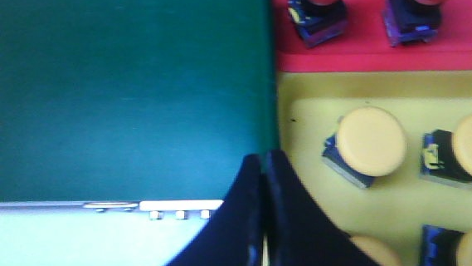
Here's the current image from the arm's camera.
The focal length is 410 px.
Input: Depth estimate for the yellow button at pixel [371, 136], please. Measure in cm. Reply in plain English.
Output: The yellow button at pixel [371, 136] has a depth from the camera of 23cm.
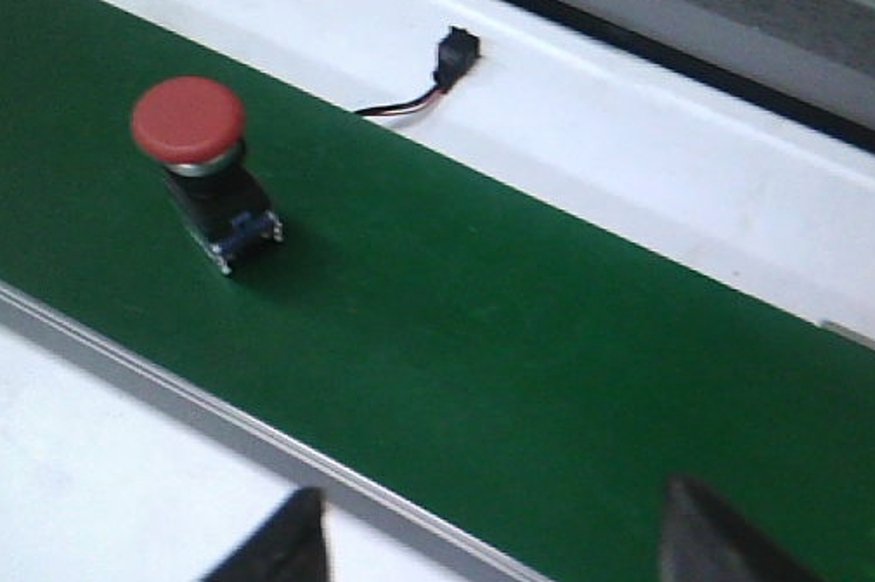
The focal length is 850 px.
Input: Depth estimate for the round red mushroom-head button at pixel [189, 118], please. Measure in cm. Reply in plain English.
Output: The round red mushroom-head button at pixel [189, 118] has a depth from the camera of 31cm.
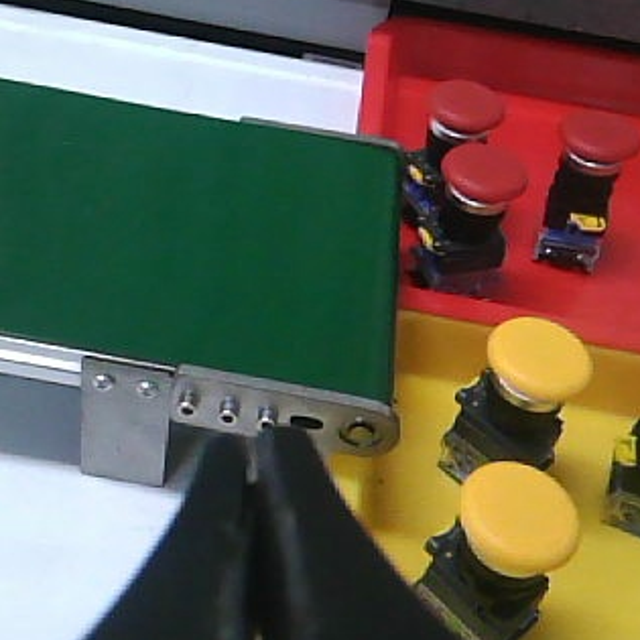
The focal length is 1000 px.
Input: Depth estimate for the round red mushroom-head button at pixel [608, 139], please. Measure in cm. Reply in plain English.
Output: The round red mushroom-head button at pixel [608, 139] has a depth from the camera of 47cm.
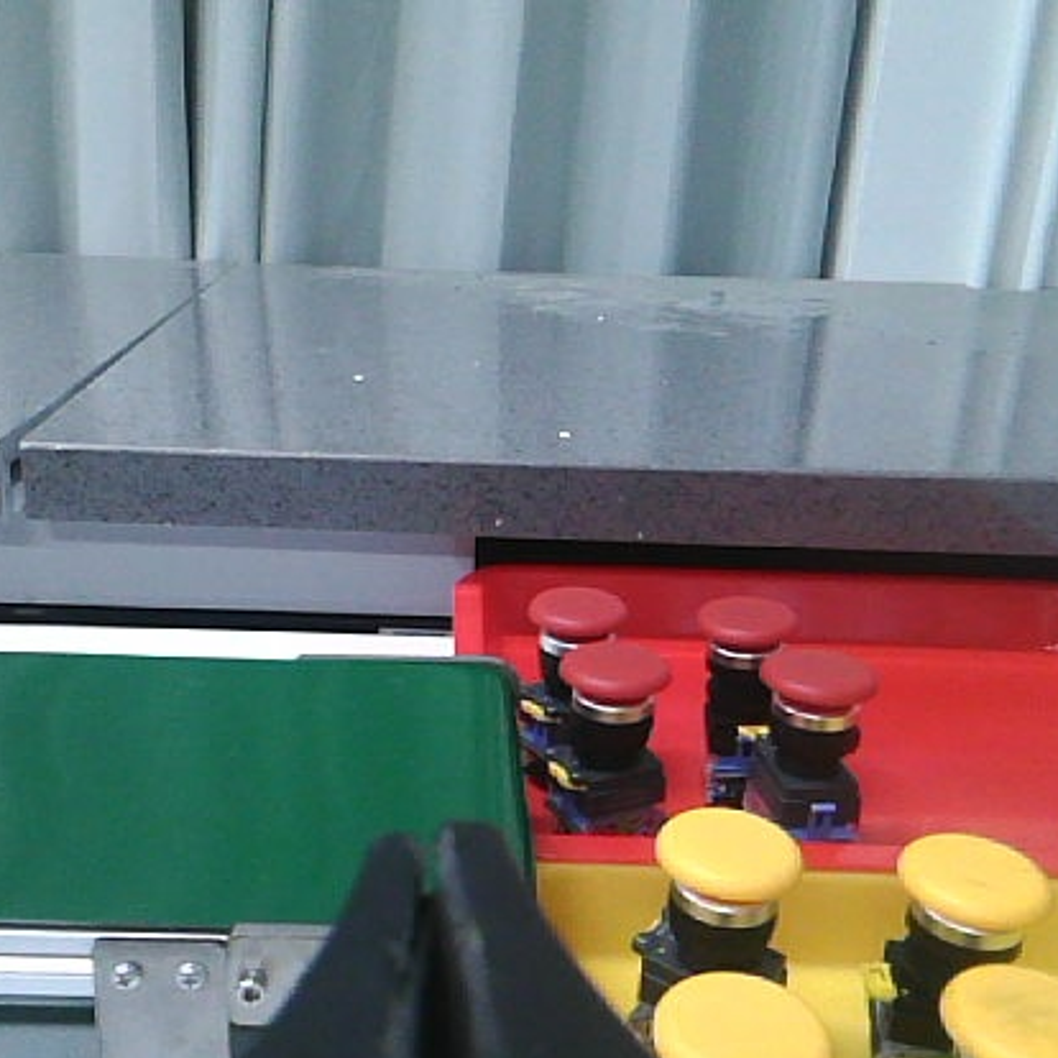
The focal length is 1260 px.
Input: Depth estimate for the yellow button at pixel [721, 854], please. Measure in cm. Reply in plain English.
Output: The yellow button at pixel [721, 854] has a depth from the camera of 33cm.
